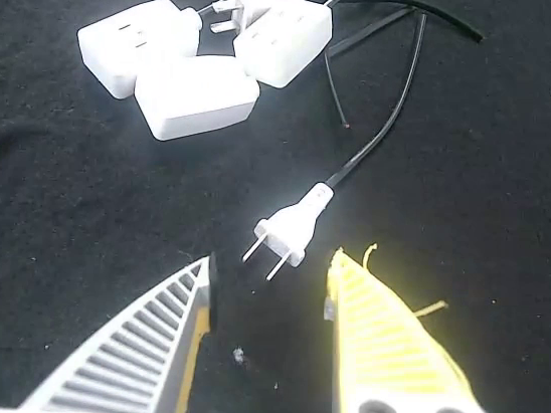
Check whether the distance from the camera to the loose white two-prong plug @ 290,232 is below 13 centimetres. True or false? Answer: False.
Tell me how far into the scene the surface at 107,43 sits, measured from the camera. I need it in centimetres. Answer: 20.0
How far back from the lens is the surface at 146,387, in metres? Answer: 0.083
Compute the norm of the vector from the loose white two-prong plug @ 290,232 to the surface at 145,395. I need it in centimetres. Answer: 11.7
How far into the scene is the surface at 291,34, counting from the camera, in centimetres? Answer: 22.0
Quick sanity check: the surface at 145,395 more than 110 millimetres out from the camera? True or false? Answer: False.
